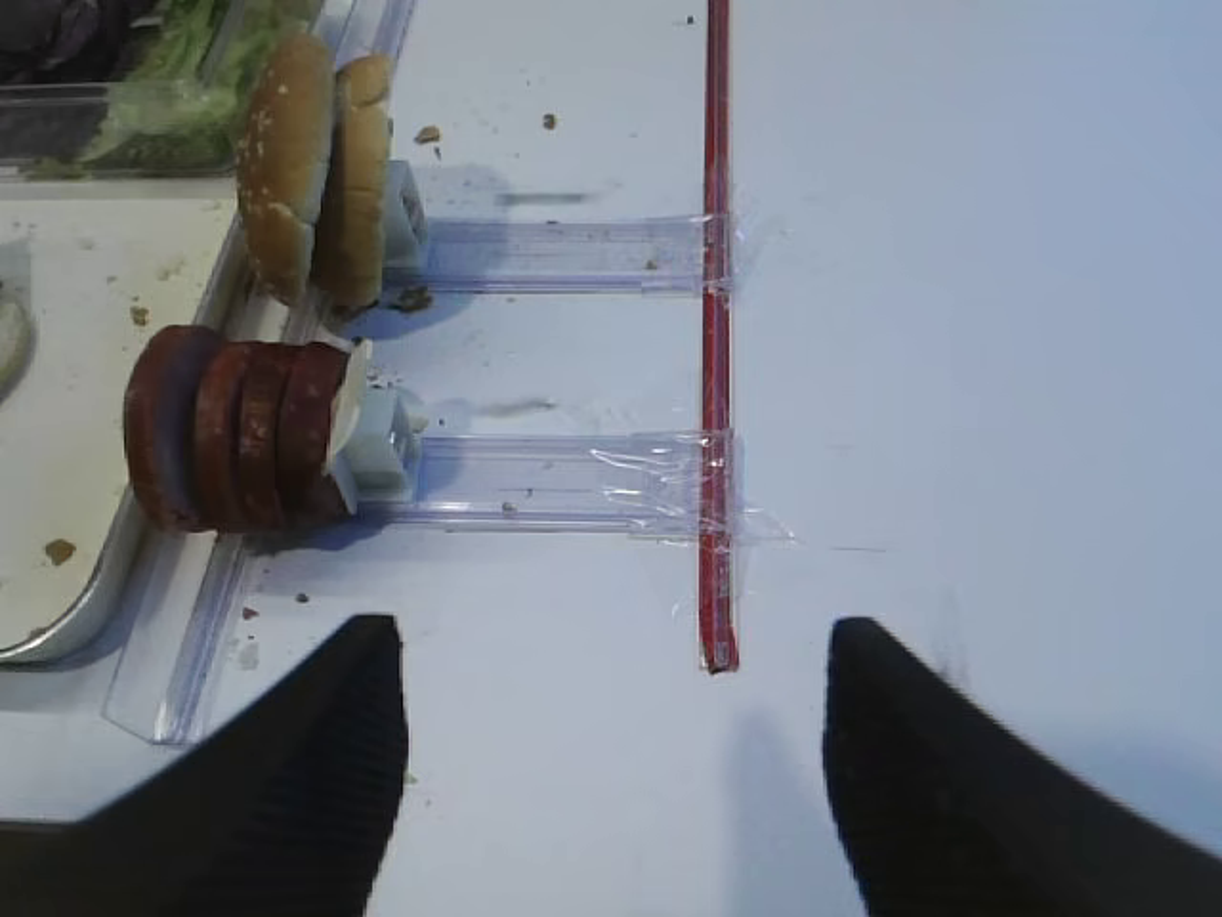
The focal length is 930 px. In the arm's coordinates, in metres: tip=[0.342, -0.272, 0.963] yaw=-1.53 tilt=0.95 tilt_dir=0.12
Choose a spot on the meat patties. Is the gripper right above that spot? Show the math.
Meat patties: pixel (230, 430)
Where the gripper would land: (674, 860)
Error right in the picture ~ -0.116 m
Error up in the picture ~ 0.103 m
Picture right, in the arm's axes = (cos(yaw), sin(yaw)) = (cos(-1.53), sin(-1.53)) = (0.041, -0.999)
Picture up, in the arm's axes = (-sin(yaw), cos(yaw)) = (0.999, 0.041)
Move = error right * picture right + error up * picture up = -0.116 * (0.041, -0.999) + 0.103 * (0.999, 0.041) = (0.098, 0.120) m
Goal = tip + move = (0.342, -0.272) + (0.098, 0.120) = (0.440, -0.152) m
Length of the move = sqrt(0.098**2 + 0.120**2) = 0.155 m
Lined up (within 0.02 m)? 0.155 >= 0.02, so no
